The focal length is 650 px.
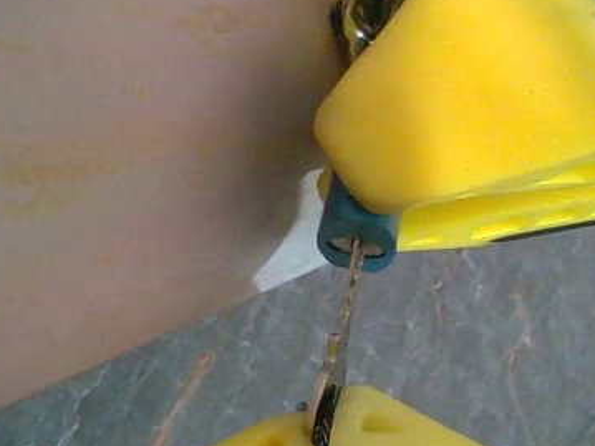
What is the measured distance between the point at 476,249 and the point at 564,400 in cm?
10.5

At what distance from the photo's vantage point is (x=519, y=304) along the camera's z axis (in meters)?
0.413

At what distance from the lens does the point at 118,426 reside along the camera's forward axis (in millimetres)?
224

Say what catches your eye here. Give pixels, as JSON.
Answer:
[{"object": "tiny dark teal padlock", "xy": [348, 231]}, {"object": "thin silver key", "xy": [340, 327]}]

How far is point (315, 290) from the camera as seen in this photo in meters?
0.308

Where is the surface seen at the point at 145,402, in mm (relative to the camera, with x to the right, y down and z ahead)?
(-54, 63, 234)

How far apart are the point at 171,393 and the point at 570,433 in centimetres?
26.1

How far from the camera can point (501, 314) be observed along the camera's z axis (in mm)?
396

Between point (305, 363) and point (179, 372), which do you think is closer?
point (179, 372)

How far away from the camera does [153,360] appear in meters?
0.242

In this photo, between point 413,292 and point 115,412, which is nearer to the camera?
point 115,412

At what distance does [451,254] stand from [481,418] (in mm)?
96

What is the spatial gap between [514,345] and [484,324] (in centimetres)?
2.7

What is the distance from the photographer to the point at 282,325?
0.941ft

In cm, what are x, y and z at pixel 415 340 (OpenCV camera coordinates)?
(6.0, 6.0, 33.6)

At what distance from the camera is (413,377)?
0.323 meters

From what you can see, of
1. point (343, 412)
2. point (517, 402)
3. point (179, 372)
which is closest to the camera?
point (343, 412)

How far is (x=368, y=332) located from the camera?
31.8 cm
